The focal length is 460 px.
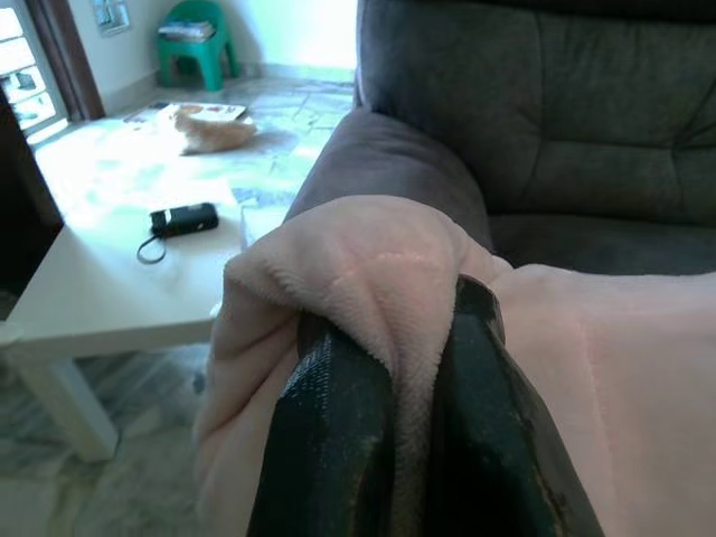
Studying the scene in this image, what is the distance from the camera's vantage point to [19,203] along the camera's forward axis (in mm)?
844

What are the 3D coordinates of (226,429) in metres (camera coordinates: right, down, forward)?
(-0.034, 0.041, 0.112)

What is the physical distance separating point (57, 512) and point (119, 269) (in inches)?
18.00

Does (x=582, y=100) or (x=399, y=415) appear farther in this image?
(x=582, y=100)

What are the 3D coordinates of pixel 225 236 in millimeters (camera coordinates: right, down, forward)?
(-255, -54, 846)

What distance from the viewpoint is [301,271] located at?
0.073 meters

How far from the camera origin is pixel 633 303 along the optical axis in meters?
0.113

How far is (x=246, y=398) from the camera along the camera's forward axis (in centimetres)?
11.0

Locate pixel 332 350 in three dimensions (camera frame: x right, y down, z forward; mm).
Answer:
(-4, 12, 63)

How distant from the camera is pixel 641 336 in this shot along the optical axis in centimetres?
10.1

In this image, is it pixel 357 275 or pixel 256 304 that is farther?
pixel 256 304

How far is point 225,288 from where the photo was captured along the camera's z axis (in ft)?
0.337

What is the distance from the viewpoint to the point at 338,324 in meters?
0.066

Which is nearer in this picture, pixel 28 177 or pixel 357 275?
pixel 357 275

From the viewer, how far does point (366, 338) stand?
0.063 metres

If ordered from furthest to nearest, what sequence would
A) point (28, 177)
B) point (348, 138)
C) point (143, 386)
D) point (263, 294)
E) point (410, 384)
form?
point (143, 386) → point (28, 177) → point (348, 138) → point (263, 294) → point (410, 384)

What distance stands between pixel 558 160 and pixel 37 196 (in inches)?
36.45

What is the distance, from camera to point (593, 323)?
0.104 metres

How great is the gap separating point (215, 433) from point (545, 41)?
760 millimetres

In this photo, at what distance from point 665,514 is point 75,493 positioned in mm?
1010

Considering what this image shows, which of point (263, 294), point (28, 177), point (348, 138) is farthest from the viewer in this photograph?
point (28, 177)
